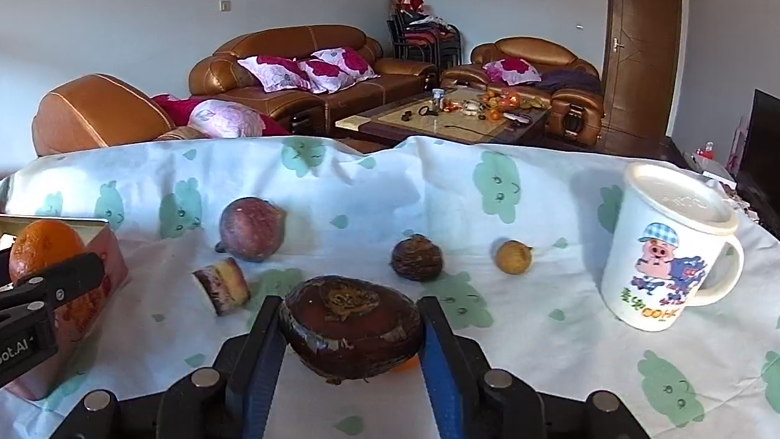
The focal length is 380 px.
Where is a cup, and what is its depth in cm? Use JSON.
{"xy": [667, 247], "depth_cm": 16.7}
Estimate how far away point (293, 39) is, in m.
2.832
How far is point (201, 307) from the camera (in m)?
0.240
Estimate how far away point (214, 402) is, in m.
0.069
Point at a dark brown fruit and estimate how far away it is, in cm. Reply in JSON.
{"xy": [350, 327], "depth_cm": 9.6}
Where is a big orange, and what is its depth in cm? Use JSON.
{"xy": [46, 247], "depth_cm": 13.4}
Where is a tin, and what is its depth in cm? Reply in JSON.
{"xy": [100, 226], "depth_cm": 25.6}
